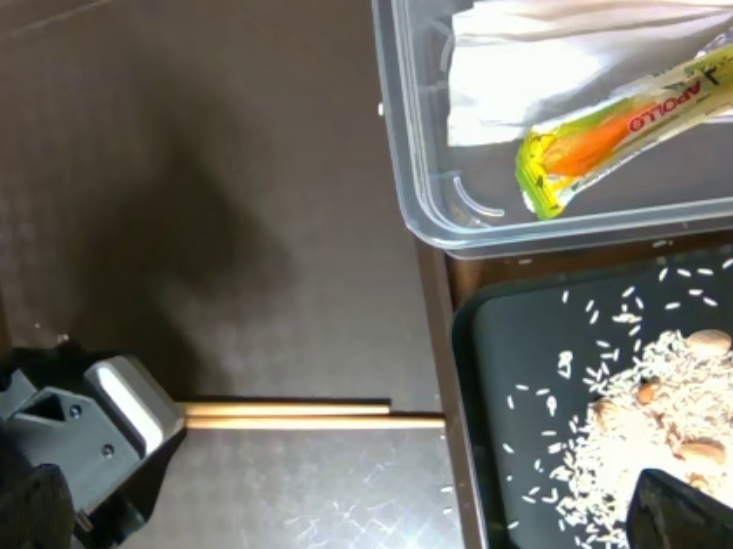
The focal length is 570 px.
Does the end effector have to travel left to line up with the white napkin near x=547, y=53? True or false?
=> False
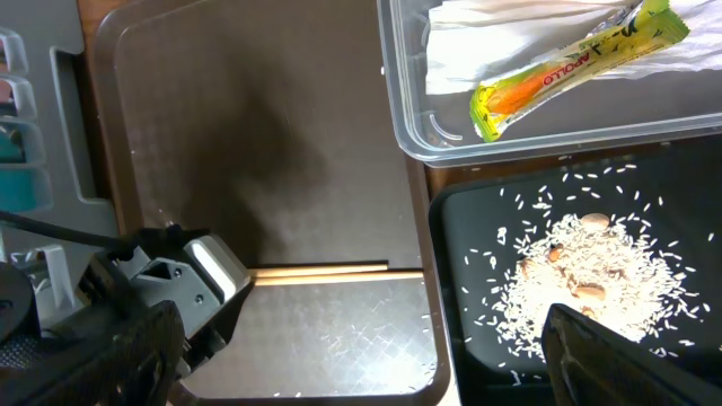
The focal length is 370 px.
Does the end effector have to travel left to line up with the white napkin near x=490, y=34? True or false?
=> False
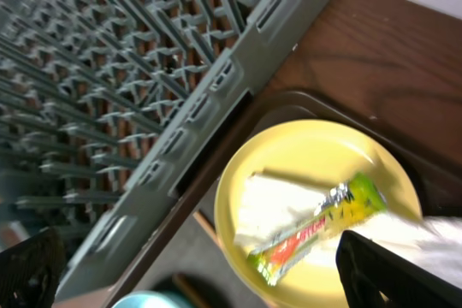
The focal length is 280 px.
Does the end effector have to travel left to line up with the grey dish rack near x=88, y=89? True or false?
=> True
